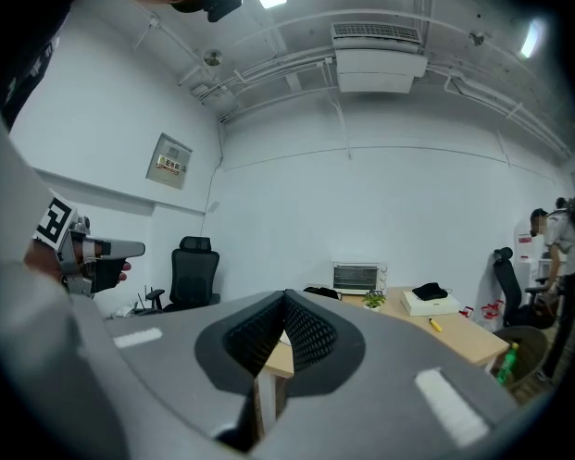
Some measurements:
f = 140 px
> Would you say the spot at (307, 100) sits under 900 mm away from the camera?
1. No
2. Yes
1
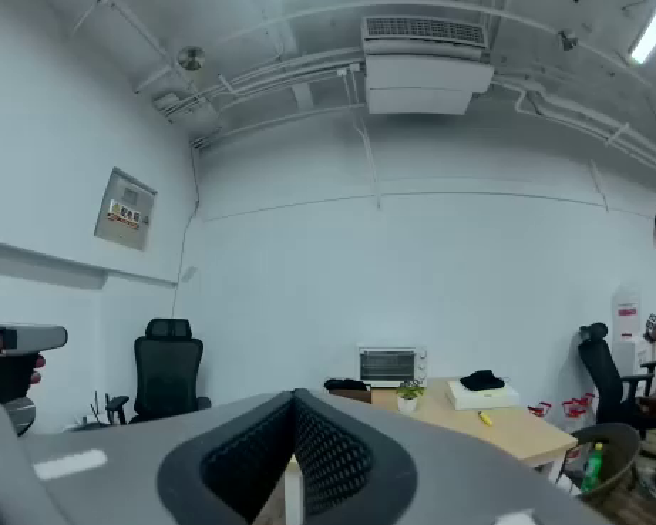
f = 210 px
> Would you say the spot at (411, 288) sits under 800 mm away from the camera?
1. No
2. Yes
1
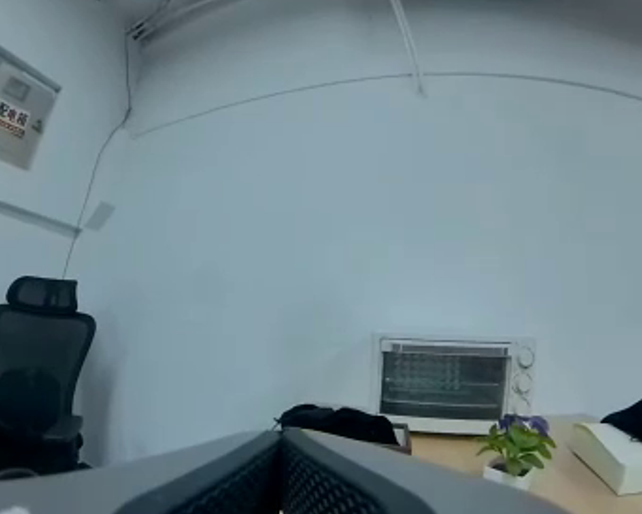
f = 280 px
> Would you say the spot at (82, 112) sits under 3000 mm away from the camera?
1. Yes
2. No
1
